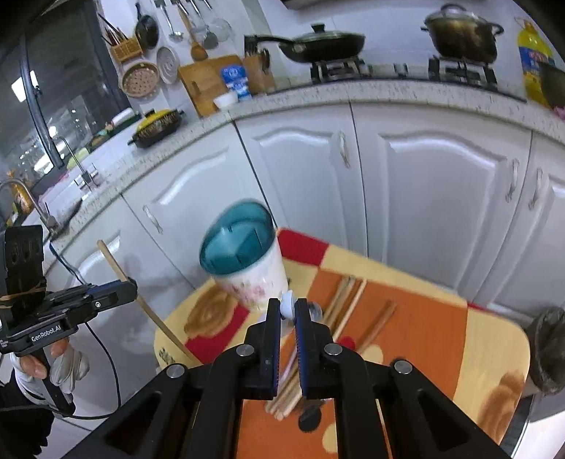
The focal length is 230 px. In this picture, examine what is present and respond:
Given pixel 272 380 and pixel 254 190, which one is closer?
pixel 272 380

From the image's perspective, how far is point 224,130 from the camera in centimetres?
73.7

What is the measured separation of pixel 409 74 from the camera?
403 millimetres

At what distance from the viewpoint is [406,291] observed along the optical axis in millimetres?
297

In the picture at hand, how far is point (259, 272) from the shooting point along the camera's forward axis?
28.9cm

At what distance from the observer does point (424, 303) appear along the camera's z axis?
0.886 ft

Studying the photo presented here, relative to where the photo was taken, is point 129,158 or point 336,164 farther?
point 129,158

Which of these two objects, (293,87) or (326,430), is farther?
(293,87)

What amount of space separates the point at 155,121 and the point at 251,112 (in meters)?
0.479

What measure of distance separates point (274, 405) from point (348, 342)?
5.17 inches

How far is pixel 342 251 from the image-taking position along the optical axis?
40.5cm

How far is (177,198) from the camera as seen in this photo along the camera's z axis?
0.668 m

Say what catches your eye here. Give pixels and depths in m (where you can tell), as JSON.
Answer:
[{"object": "holder", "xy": [240, 252], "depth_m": 0.361}, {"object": "white plastic spoon", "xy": [287, 310], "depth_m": 0.116}, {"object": "chopstick", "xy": [149, 311]}, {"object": "dark bag", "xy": [550, 347]}]

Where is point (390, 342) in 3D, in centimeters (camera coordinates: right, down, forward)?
(14.6, 14.8, 24.7)

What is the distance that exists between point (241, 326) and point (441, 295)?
325mm

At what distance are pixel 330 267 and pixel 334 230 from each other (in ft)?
1.508

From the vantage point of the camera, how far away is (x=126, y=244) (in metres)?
0.560

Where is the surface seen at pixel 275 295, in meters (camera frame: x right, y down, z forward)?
(-0.010, 0.102, 0.338)
